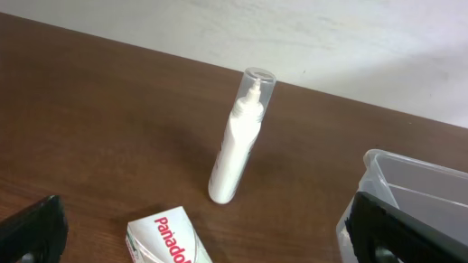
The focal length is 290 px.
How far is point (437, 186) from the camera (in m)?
0.276
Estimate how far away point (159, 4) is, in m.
0.591
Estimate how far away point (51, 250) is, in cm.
8.6
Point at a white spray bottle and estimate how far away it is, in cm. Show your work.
Location: (258, 80)
Opposite edges: (225, 131), (254, 141)
Apparent size = √((254 - 225)² + (141 - 131)²) = 31 px
Actual size ≈ 2.8 cm
Distance from the camera = focal length · actual size / apparent size = 290 · 2.8 / 31 = 26.2 cm
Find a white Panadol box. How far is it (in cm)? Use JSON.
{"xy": [164, 243], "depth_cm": 22.8}
